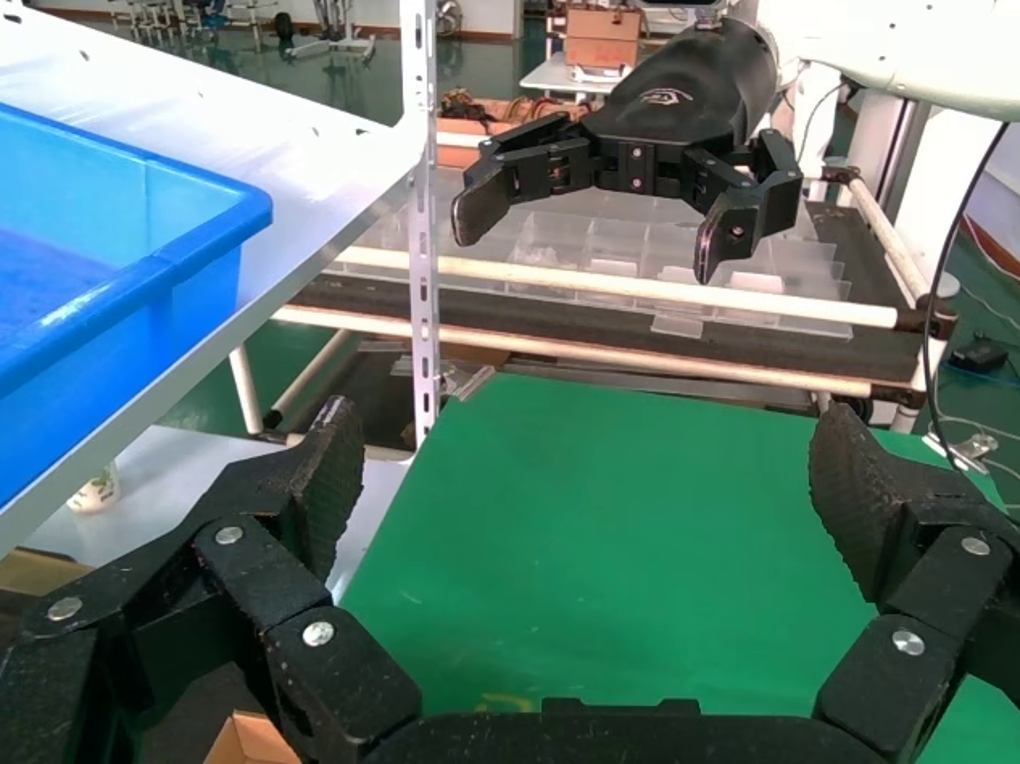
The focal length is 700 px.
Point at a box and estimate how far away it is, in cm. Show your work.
Location: (600, 29)
Edge pixels: (566, 37), (638, 39)
Span in the image = √((638 − 566)² + (39 − 37)²) = 72 px
Physical span ≈ 43.3 cm
Depth = focal length × physical span / span in the image = 700 × 43.3 / 72 = 421.0 cm
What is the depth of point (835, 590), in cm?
61.3
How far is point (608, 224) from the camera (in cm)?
131.8
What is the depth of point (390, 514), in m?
0.665
